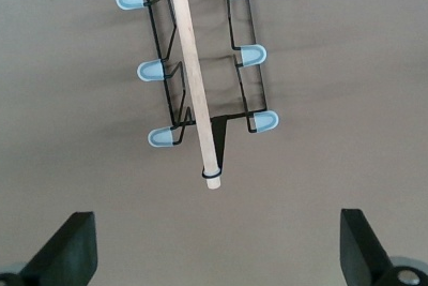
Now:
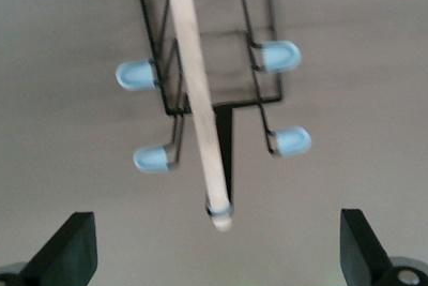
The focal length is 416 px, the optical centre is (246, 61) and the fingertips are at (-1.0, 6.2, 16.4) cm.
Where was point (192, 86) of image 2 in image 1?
[189, 72]
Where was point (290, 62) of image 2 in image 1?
[261, 60]
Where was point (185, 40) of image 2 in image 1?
[185, 38]
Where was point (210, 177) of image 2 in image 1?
[204, 146]
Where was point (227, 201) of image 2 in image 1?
[218, 167]
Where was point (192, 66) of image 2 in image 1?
[190, 58]
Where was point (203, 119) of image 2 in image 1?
[198, 98]
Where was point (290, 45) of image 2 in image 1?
[261, 48]
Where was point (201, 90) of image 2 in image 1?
[196, 76]
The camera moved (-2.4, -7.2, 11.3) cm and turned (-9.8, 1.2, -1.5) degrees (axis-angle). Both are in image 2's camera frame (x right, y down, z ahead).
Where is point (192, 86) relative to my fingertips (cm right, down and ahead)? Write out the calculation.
Match in image 1: (189, 72)
Lens distortion: small
With the camera's turn undone = (189, 72) rotated by (9.8, -1.2, 1.5) degrees = (180, -1)
Disparity in y = -1 - 86 = -87 px
Pixels from centre = -1 - 61 = -62 px
Depth = (focal length * move down - pixels from centre * move ahead) / disparity = (416 * (-7.2) - (-62) * 11.3) / (-87) = (-2995.2 - (-700.6)) / (-87) = -2294.6 / (-87) = 26.4 cm
Right of the camera = (x - centre x) * depth / focal length = (192 - 246) * 26.4 / 416 = -3.4 cm
Down from the camera = (y - centre y) * depth / focal length = (86 - 61) * 26.4 / 416 = 1.6 cm
Offset = (right, down, depth) - fingertips = (-3.4, 1.6, 26.4) - (-1.0, 6.2, 16.4) = (-2.4, -4.6, 10.0) cm
Between the fingers? no
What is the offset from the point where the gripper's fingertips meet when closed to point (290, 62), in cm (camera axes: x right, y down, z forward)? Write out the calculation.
Match in image 1: (261, 60)
Lens distortion: small
With the camera's turn undone = (261, 60) rotated by (9.8, -1.2, 1.5) degrees = (253, -12)
Disparity in y = -12 - 62 = -74 px
Pixels from centre = -12 - 61 = -73 px
Depth = (focal length * move down - pixels from centre * move ahead) / disparity = (416 * (-7.2) - (-73) * 11.3) / (-74) = (-2995.2 - (-824.9)) / (-74) = -2170.3 / (-74) = 29.3 cm
Right of the camera = (x - centre x) * depth / focal length = (290 - 246) * 29.3 / 416 = 3.1 cm
Down from the camera = (y - centre y) * depth / focal length = (62 - 61) * 29.3 / 416 = 0.1 cm
Offset = (right, down, depth) - fingertips = (3.1, 0.1, 29.3) - (-1.0, 6.2, 16.4) = (4.1, -6.1, 12.9) cm
Between the fingers? no
